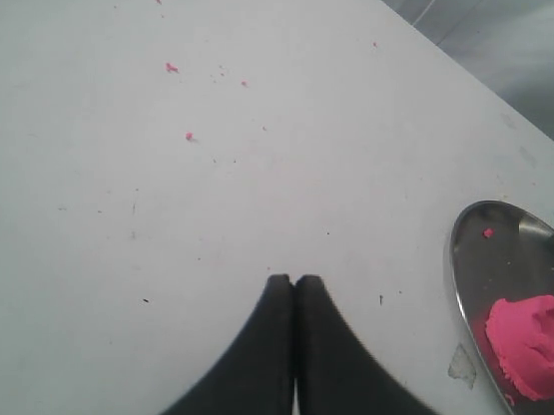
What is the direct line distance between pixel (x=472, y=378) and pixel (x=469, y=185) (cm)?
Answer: The distance is about 22.3 cm.
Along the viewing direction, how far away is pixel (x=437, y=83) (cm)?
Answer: It's 61.5 cm away.
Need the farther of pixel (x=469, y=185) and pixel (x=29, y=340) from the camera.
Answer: Probably pixel (x=469, y=185).
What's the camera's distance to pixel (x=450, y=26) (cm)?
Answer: The depth is 75.1 cm.
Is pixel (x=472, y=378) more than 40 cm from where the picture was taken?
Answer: No.
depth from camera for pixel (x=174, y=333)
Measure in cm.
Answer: Its depth is about 23.7 cm.
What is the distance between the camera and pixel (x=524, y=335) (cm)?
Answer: Depth: 35.0 cm.
